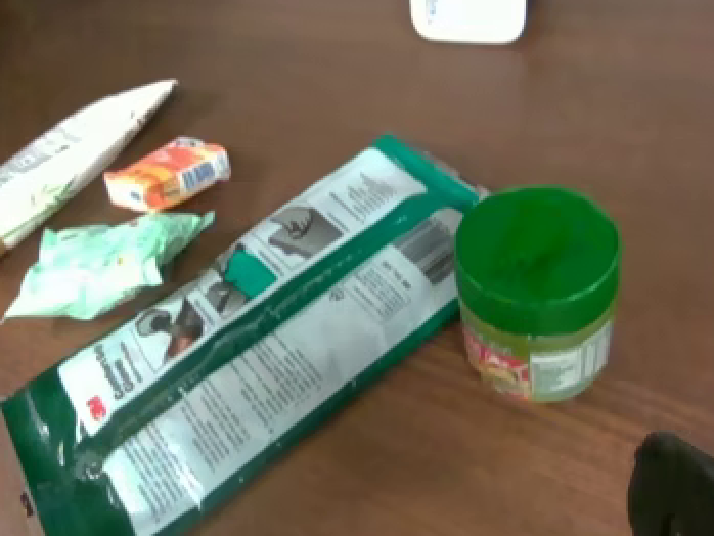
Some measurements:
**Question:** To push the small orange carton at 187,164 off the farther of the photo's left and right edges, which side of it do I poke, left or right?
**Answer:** left

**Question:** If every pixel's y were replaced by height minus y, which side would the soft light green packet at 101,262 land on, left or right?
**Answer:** left

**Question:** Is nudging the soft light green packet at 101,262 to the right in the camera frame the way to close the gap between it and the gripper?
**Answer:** yes

